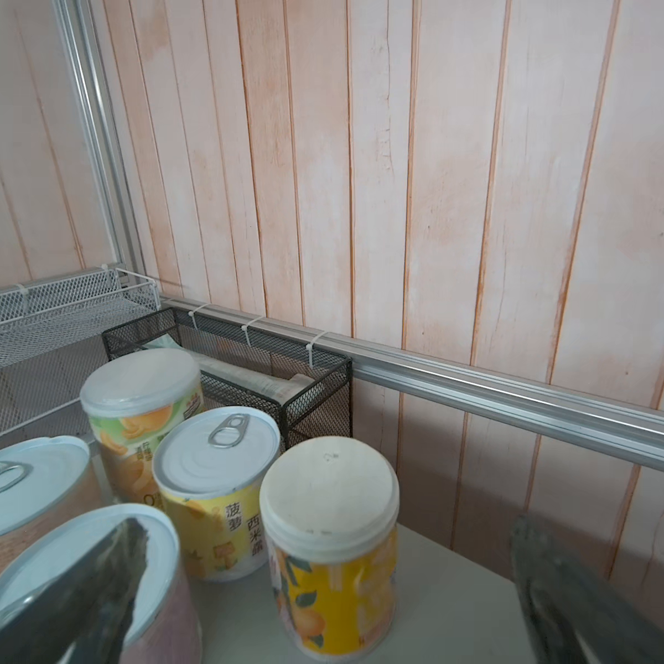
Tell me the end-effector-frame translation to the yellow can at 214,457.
Shift 2.4 inches to the left, 2.9 inches down and 3.9 inches forward.

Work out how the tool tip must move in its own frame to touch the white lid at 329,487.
The hand-frame displacement from the fingertips to the white lid at 329,487 is 0.2 inches to the right, 2.1 inches down and 2.4 inches forward.

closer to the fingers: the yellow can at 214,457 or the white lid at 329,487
The white lid is nearer.

